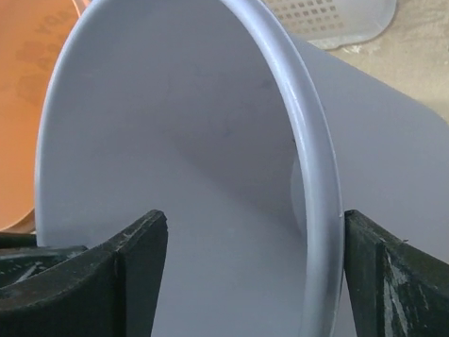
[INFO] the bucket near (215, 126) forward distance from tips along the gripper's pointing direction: 13.8 centimetres
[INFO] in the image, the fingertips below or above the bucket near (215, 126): below
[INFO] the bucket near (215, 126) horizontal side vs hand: left
